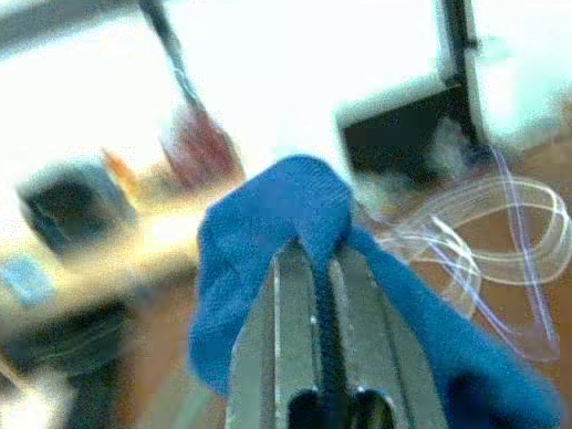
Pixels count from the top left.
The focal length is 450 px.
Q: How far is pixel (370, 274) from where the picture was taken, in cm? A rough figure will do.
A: 9 centimeters
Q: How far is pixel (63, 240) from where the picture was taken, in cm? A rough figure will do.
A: 84 centimeters
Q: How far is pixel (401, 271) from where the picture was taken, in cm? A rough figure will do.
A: 11 centimeters
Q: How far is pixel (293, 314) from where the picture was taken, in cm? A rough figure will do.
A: 8 centimeters
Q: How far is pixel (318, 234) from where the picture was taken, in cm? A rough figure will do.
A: 10 centimeters
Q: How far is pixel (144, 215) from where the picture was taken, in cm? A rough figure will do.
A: 89 centimeters
